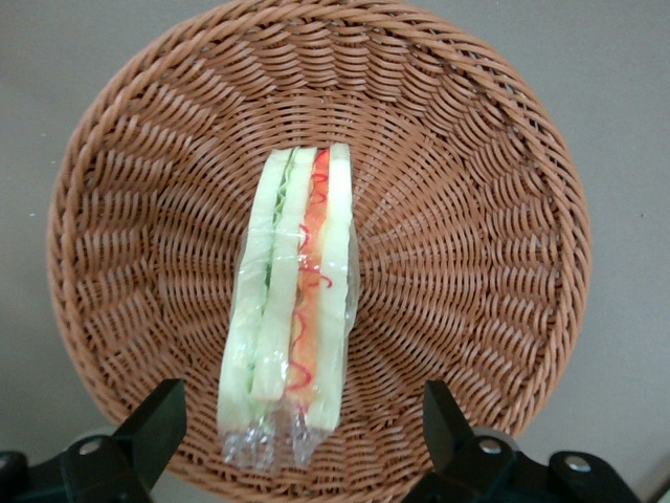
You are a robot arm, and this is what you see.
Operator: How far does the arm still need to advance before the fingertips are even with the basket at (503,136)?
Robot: 7.5 centimetres
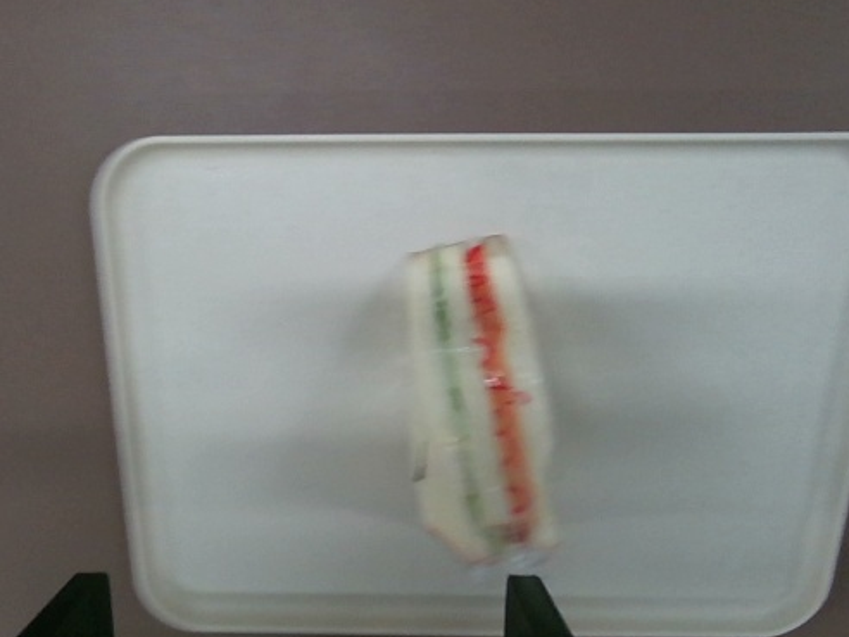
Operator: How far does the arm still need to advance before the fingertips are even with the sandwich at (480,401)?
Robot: 9.8 centimetres
